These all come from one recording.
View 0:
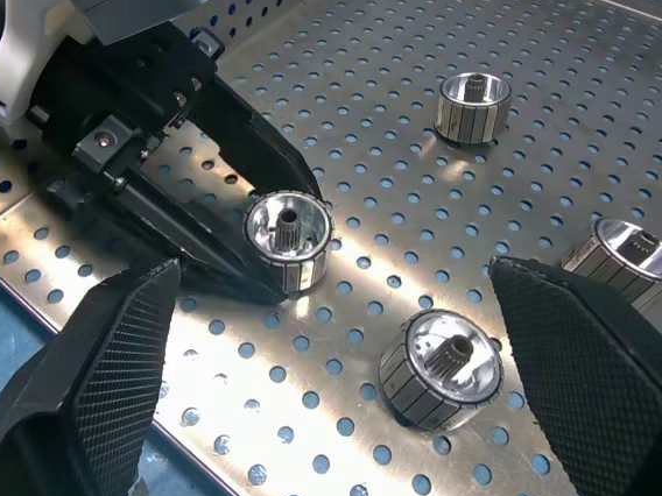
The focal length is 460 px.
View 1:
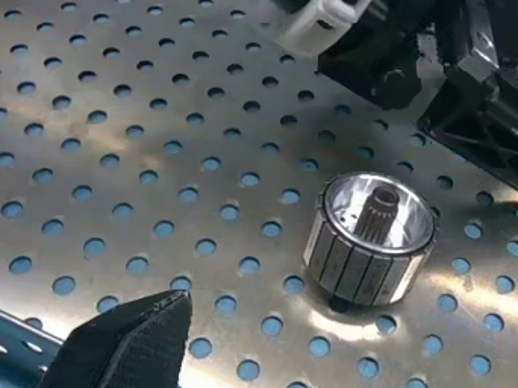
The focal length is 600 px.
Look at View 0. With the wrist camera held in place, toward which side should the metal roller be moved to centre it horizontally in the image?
left
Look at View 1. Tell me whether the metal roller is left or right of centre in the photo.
right
